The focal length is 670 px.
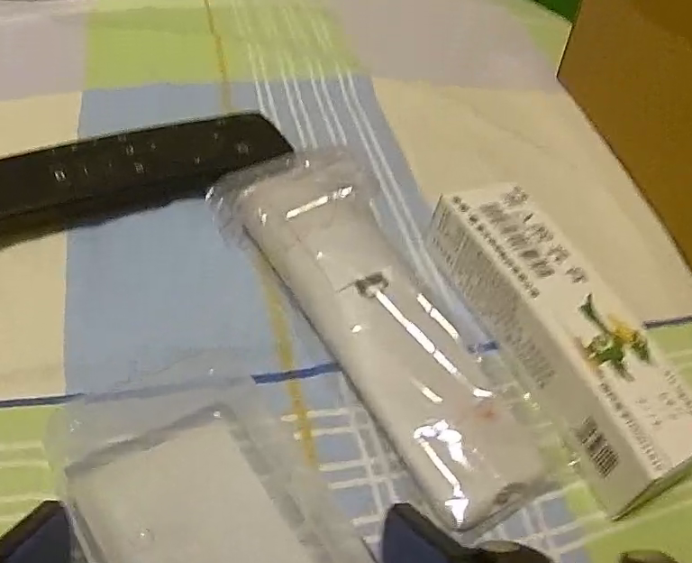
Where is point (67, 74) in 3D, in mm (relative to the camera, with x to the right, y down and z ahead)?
(-135, -107, 305)

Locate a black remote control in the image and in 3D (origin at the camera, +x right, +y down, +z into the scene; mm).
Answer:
[95, 186], at (-89, -36, 231)

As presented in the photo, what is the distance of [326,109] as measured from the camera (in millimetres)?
316

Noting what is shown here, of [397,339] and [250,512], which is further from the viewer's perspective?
[397,339]

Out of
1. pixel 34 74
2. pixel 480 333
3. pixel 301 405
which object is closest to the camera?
pixel 301 405

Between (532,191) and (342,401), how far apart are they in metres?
0.155

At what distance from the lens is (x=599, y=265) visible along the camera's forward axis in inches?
10.87

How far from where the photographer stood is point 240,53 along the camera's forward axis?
34.3 cm

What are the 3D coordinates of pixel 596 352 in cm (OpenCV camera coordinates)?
(8.0, 2.1, 20.3)

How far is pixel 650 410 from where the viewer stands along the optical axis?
19.1cm

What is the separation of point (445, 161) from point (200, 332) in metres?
0.150

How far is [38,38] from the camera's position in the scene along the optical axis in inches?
12.95

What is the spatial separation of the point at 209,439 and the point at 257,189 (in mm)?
98

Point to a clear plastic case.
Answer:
(226,551)

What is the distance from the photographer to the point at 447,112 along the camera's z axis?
337 millimetres

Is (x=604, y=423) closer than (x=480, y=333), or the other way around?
(x=604, y=423)

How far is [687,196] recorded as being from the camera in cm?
29.0

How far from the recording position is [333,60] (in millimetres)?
354

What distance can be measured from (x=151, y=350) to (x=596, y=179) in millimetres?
237
